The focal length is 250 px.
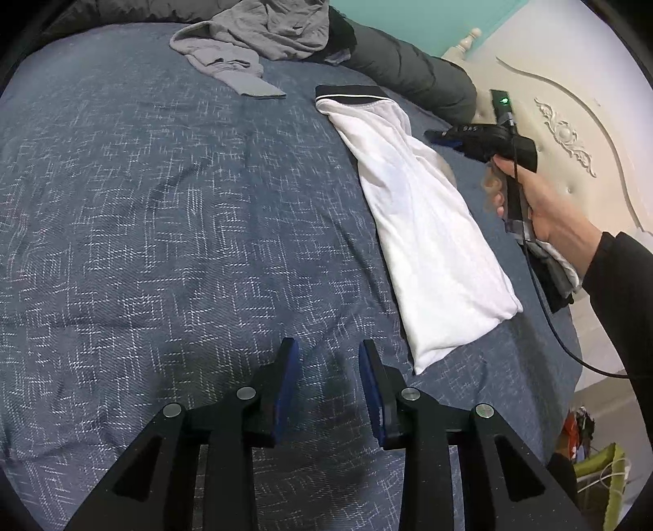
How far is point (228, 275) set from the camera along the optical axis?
13.8 centimetres

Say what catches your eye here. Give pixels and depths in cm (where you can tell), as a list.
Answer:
- green bag [603,478]
- cream headboard [571,135]
- blue bed cover [163,204]: 13.1 cm
- rolled dark duvet [408,69]: 60.4 cm
- crumpled grey garment [261,36]
- white shirt [424,228]: 24.2 cm

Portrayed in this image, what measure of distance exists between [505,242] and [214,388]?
0.620 meters

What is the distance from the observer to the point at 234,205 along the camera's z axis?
0.159 metres

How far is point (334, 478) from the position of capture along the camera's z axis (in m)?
0.112

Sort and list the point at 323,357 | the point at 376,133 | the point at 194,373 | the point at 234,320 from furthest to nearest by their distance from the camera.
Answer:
the point at 376,133, the point at 323,357, the point at 234,320, the point at 194,373

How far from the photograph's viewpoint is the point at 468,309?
23.3 cm

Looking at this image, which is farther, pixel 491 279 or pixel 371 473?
pixel 491 279

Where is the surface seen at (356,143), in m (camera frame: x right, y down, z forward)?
(0.033, -0.157, 0.264)

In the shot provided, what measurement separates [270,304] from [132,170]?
13.9cm

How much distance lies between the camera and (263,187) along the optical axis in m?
0.181

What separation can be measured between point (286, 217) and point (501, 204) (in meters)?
0.279

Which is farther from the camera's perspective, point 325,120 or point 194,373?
point 325,120

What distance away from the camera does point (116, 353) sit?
0.088 metres

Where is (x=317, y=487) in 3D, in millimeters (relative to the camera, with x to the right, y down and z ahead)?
(-6, 116, 105)

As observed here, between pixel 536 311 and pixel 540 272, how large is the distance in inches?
6.77

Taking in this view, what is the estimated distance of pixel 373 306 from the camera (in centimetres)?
18.8

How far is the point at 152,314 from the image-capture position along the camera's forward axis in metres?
0.107
